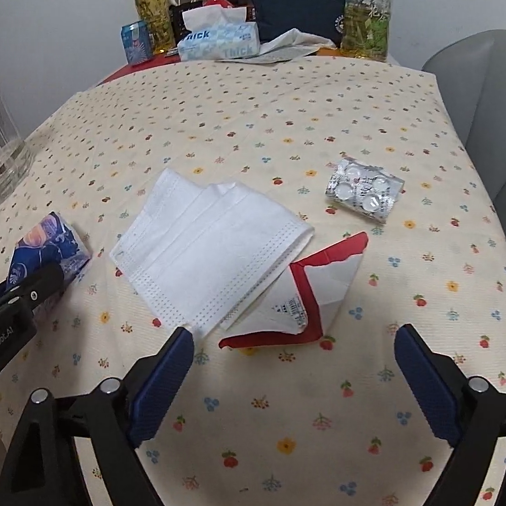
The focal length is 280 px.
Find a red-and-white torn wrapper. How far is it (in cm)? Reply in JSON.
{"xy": [316, 298], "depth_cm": 13.8}
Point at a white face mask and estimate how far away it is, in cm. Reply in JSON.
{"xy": [211, 248], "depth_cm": 15.4}
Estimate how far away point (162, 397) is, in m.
0.08
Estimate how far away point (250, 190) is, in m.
0.17
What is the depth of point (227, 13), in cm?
35.2
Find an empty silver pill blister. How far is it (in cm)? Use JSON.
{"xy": [364, 190], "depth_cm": 16.2}
